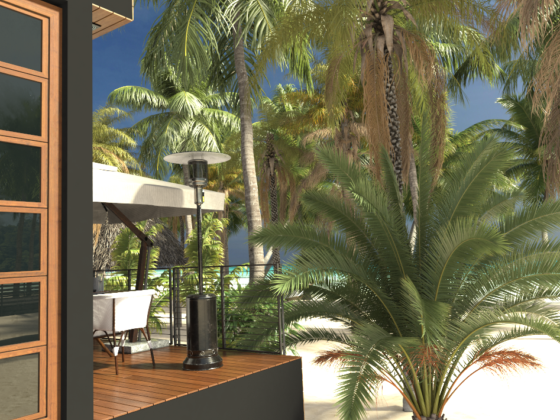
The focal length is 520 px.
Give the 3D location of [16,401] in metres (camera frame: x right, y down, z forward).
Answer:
(-1.63, 1.19, 3.31)

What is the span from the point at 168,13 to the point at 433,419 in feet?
49.0

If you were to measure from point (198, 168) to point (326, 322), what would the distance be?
812 inches

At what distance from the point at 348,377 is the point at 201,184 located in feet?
8.01

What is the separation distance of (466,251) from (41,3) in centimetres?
481

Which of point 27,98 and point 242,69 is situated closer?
point 27,98

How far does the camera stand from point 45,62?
3.63 meters

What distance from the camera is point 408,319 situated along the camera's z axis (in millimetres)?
6698

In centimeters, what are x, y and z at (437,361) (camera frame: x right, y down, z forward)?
(204, 196, 679)

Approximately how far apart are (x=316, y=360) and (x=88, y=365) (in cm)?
453

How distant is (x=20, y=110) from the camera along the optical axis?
11.4 feet

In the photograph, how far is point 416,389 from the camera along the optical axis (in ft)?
24.0

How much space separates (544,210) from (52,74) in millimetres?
5786

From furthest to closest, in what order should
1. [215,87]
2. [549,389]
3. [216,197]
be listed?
[215,87] > [549,389] > [216,197]

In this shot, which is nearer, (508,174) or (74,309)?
(74,309)

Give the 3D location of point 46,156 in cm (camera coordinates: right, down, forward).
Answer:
(-159, -36, 359)

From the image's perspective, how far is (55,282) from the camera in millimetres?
3549

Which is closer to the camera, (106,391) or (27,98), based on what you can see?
(27,98)

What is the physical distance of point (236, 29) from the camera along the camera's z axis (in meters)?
14.9

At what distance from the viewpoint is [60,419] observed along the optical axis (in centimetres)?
350

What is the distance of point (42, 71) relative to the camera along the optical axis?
3.61 meters

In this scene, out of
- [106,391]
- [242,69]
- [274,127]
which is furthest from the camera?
[274,127]

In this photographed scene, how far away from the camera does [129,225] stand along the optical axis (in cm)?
674
